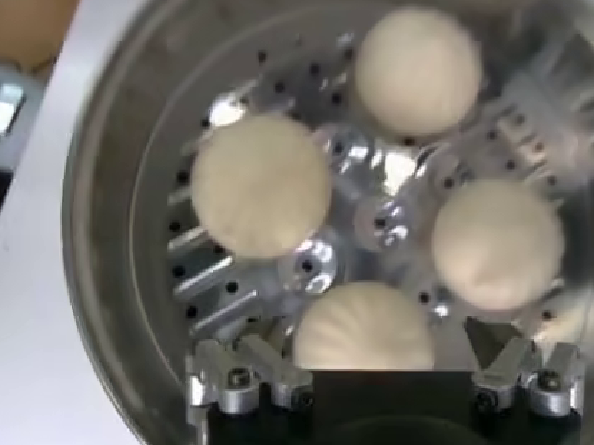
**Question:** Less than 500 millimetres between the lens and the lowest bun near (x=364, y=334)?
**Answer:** Yep

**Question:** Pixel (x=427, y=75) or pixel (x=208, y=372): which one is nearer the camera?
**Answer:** Pixel (x=208, y=372)

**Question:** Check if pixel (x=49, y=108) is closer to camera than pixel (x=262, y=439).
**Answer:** Nope

